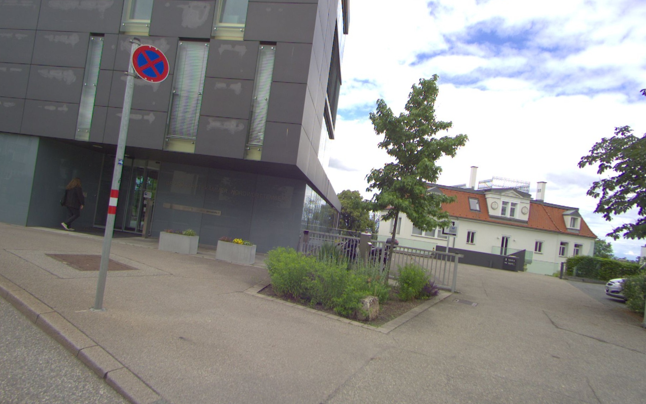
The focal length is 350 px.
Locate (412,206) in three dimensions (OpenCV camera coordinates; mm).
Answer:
(2115, 113, 8208)

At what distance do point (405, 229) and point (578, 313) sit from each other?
2536 cm

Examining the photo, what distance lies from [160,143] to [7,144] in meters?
5.53

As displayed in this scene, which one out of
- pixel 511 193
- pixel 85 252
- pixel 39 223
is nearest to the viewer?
pixel 85 252

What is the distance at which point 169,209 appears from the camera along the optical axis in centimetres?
1317

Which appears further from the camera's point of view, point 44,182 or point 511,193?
point 511,193

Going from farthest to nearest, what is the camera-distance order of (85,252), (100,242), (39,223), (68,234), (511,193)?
(511,193) > (39,223) > (68,234) > (100,242) > (85,252)

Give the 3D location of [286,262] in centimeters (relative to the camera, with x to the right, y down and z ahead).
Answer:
(-65, 103, 613)

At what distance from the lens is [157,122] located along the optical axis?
10.2 m

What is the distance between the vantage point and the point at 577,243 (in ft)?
125

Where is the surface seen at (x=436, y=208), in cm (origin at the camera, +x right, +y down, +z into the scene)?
(287, 16, 879)

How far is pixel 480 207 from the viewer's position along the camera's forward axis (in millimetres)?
36494

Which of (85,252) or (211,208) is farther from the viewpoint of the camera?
(211,208)

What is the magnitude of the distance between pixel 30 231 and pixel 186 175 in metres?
4.84

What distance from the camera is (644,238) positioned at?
29.9 ft

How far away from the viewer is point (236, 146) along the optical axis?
968cm

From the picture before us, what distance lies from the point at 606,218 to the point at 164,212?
14800mm

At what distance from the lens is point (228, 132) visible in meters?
9.75

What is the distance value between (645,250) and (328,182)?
5704 cm

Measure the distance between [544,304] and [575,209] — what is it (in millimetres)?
36518

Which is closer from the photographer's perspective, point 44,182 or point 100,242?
point 100,242

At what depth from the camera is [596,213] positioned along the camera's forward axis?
10871 millimetres

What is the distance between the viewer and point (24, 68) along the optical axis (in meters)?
11.2
